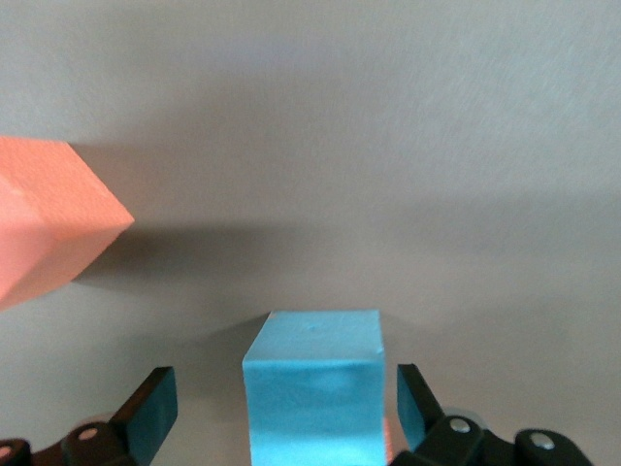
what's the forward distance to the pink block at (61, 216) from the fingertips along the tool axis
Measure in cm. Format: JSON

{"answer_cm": 1.9}

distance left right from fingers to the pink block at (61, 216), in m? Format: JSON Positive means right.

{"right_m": -0.106}

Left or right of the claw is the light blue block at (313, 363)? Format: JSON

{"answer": "right"}

